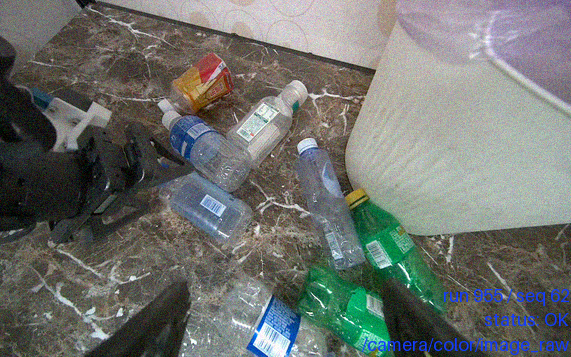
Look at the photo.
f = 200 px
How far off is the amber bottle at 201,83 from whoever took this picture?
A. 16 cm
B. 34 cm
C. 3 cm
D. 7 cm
B
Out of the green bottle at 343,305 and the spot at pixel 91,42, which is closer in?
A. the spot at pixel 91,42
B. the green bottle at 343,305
B
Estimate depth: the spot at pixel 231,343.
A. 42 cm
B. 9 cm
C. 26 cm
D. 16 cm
C
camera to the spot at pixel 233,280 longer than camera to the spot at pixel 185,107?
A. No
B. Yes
A
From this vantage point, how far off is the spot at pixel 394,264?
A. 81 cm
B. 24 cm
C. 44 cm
B
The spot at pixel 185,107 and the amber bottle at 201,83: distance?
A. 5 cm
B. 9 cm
A
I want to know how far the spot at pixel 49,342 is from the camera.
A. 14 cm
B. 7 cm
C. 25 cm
C
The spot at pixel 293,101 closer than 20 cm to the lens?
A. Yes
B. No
B
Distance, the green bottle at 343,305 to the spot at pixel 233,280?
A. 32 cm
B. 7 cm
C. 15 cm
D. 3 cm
C
